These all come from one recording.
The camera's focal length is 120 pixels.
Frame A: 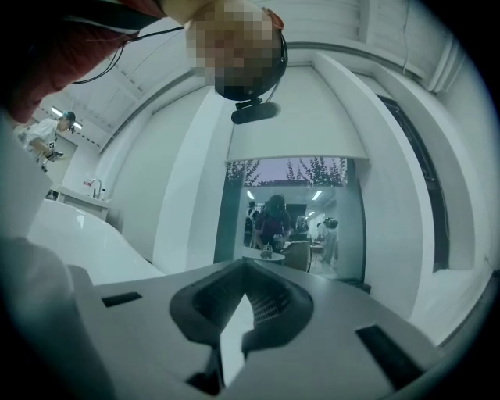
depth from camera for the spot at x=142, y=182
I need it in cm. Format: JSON {"answer_cm": 87.3}
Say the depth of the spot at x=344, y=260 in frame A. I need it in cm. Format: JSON {"answer_cm": 64.2}
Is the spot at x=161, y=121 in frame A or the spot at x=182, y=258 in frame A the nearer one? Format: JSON {"answer": "spot at x=182, y=258 in frame A"}
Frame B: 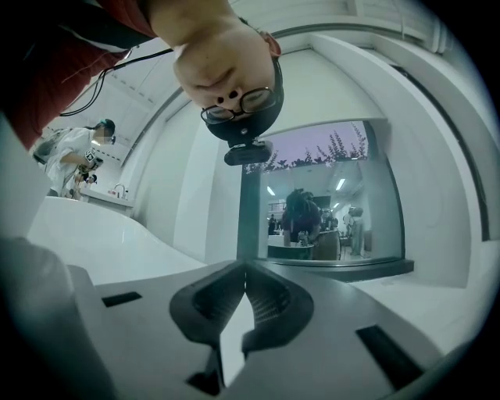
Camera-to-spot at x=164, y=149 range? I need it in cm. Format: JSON {"answer_cm": 126.4}
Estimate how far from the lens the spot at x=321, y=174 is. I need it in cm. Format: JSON {"answer_cm": 70.3}
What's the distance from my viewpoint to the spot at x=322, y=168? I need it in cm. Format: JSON {"answer_cm": 70.5}
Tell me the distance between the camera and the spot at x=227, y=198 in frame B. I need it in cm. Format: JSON {"answer_cm": 50.1}
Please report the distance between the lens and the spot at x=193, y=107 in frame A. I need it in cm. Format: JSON {"answer_cm": 105.3}
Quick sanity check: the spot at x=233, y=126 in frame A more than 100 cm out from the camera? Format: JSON {"answer": false}
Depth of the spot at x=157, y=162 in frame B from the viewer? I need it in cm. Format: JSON {"answer_cm": 123.8}
